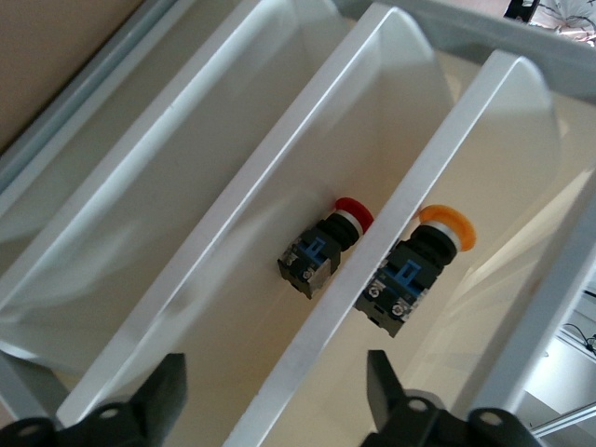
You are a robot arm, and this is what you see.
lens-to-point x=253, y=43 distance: 21.6 cm
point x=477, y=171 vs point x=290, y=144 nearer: point x=290, y=144
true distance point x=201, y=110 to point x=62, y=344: 15.3 cm
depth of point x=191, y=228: 24.7 cm
